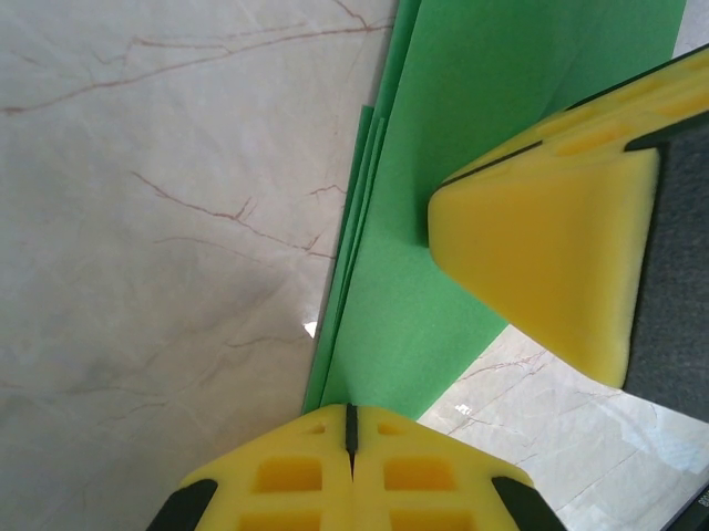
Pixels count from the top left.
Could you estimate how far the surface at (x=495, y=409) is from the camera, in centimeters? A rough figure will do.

13 cm

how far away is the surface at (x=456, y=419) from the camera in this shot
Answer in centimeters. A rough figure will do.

12 cm

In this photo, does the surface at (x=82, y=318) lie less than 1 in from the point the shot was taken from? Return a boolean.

False

